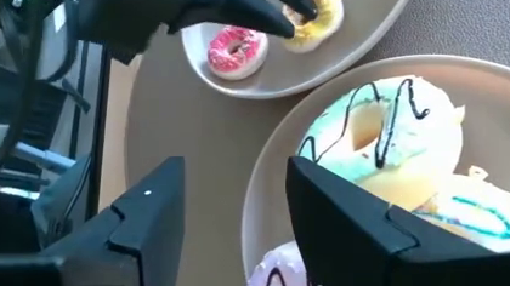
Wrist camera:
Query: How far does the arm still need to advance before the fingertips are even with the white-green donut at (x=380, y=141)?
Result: 6.6 cm.
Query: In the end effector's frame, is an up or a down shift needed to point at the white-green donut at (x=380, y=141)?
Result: Down.
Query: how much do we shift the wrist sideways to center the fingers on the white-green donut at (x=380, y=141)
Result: Right: 7.0 cm.
